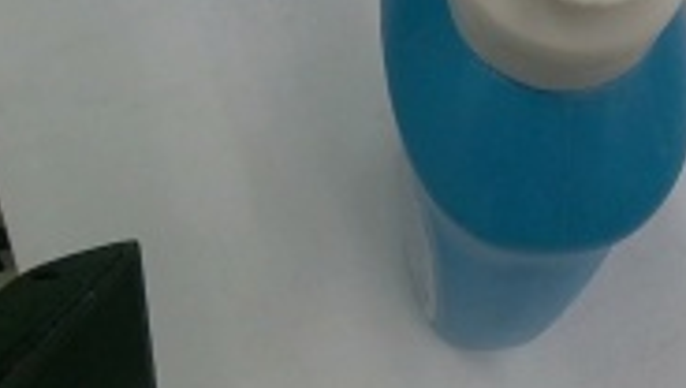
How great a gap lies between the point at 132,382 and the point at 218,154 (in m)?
0.21

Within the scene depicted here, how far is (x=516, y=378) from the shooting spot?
0.27 metres

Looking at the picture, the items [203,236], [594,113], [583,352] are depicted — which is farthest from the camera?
[203,236]

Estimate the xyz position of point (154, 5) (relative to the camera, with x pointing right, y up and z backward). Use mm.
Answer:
(-70, 71, -321)

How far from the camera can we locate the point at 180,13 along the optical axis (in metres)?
0.32

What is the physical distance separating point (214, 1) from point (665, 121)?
23.0 cm

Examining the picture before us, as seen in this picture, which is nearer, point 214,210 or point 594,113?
point 594,113

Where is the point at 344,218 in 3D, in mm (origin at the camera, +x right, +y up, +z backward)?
(2, -9, -291)

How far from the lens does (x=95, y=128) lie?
310 millimetres

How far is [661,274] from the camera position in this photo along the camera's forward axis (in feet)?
0.90

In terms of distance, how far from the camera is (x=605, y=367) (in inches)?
10.56

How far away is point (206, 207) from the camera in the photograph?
29.8 centimetres

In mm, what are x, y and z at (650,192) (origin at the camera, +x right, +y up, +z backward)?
(49, 0, -124)

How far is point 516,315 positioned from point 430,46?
102 millimetres

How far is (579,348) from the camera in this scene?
271 mm

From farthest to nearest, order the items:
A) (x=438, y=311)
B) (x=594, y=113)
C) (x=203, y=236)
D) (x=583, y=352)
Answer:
(x=203, y=236) → (x=583, y=352) → (x=438, y=311) → (x=594, y=113)

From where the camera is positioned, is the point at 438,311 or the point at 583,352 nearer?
the point at 438,311

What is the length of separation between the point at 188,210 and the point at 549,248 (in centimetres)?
19.1

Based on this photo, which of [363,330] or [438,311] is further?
[363,330]

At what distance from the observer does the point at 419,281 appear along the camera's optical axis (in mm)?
265

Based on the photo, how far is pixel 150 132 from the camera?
1.009 ft

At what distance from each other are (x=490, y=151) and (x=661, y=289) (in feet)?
0.59
